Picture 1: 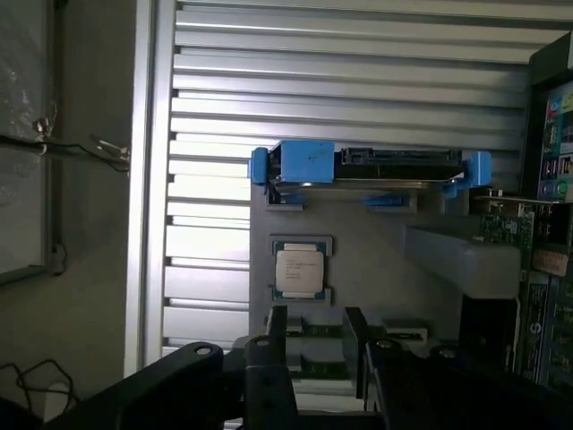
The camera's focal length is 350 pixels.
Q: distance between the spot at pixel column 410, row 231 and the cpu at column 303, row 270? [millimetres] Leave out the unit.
101

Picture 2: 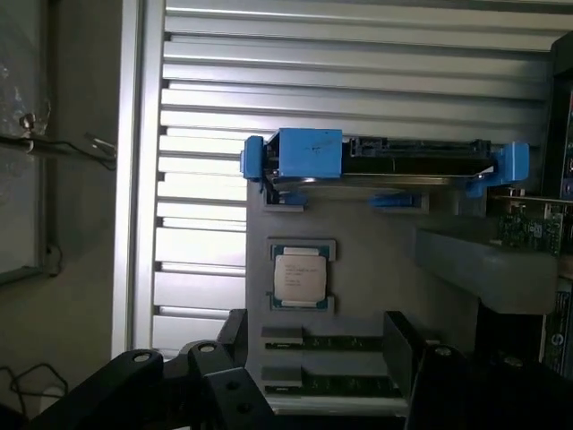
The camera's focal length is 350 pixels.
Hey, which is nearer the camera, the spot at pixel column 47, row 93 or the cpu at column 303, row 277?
cpu at column 303, row 277

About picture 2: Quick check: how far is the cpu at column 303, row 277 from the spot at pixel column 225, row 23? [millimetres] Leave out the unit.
226

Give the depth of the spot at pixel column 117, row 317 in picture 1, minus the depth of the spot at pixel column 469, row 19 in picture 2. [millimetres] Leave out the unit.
880

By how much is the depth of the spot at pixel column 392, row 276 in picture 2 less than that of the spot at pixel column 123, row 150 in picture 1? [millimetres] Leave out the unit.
809

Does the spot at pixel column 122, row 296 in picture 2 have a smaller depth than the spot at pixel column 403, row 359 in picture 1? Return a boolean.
false

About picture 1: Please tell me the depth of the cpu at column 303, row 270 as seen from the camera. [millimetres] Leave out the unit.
315

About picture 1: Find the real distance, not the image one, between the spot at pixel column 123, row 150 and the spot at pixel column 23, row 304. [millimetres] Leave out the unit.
638

